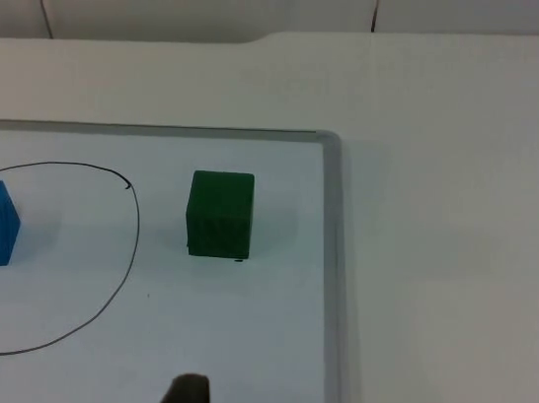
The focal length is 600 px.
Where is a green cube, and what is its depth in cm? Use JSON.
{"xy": [222, 196], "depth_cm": 46.1}
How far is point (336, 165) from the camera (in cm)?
55.8
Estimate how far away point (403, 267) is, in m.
0.48
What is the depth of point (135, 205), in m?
0.53
